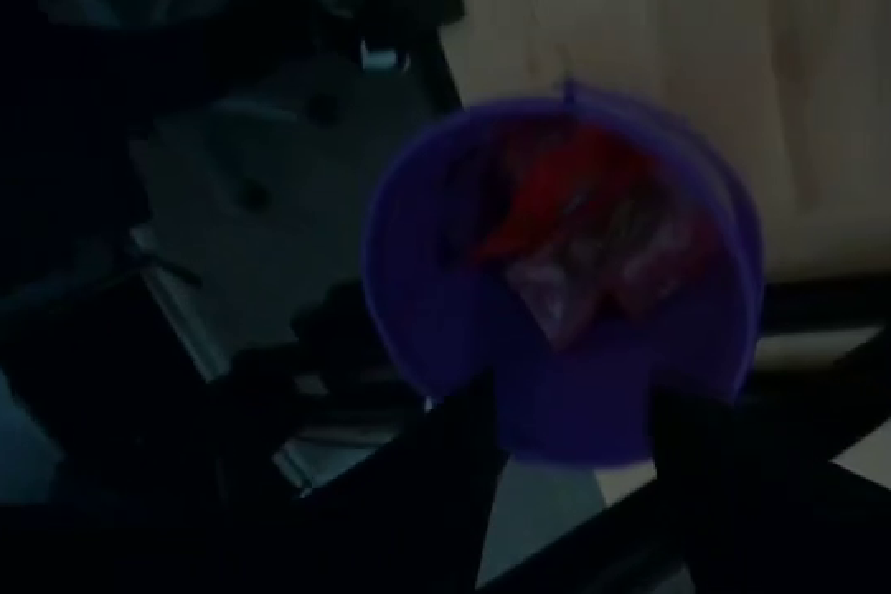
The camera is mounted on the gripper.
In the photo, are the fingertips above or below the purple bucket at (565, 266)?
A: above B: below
B
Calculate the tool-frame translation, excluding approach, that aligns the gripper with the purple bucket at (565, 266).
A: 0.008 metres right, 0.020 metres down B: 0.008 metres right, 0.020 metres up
A
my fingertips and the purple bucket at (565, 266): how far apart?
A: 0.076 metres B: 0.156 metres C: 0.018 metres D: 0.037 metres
B
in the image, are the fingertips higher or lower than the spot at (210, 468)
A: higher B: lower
A
